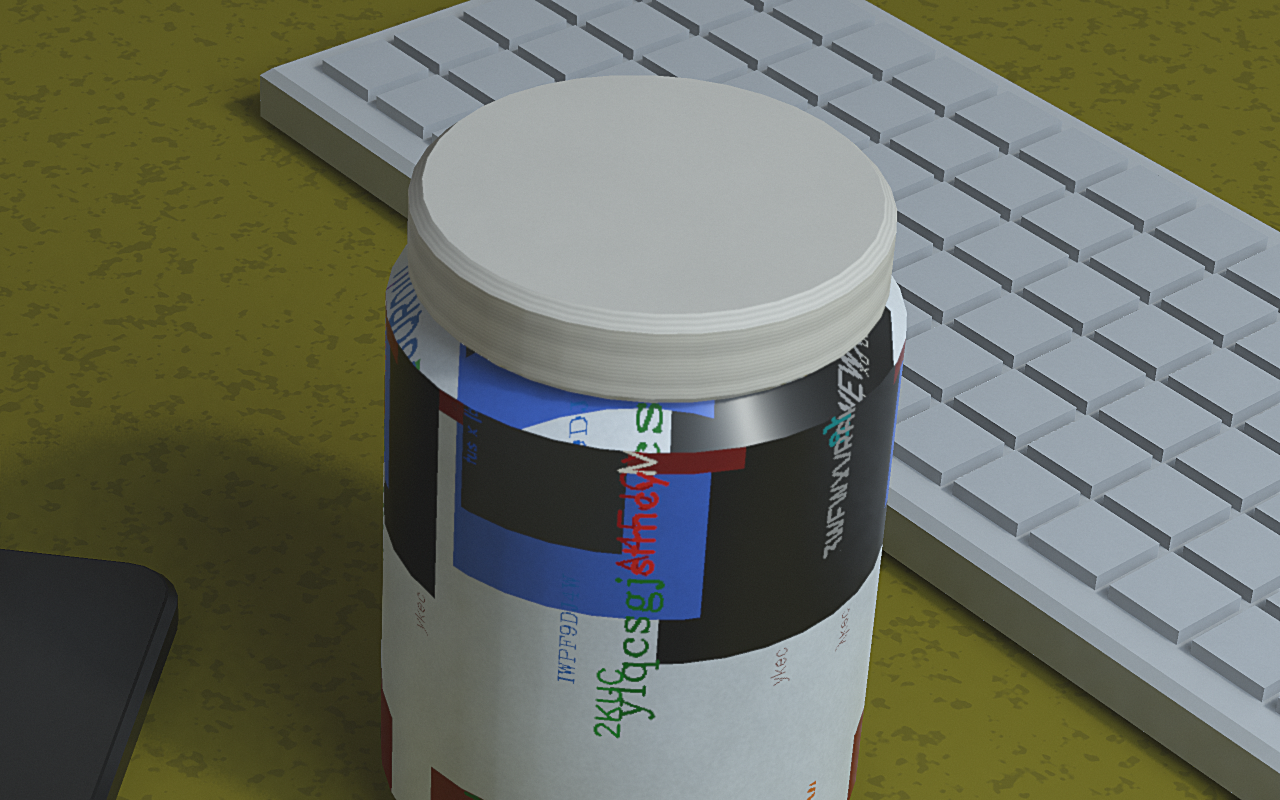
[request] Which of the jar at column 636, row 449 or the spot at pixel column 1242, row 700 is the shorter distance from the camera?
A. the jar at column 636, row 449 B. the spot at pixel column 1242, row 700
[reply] A.
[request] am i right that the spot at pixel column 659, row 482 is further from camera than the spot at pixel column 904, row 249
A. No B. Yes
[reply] A.
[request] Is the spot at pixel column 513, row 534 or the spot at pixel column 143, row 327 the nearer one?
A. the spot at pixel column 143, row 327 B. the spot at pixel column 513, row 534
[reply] B.
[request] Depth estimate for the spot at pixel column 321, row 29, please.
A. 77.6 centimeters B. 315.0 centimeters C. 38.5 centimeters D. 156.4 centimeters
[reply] A.
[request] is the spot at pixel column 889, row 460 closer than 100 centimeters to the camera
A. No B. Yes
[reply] B.
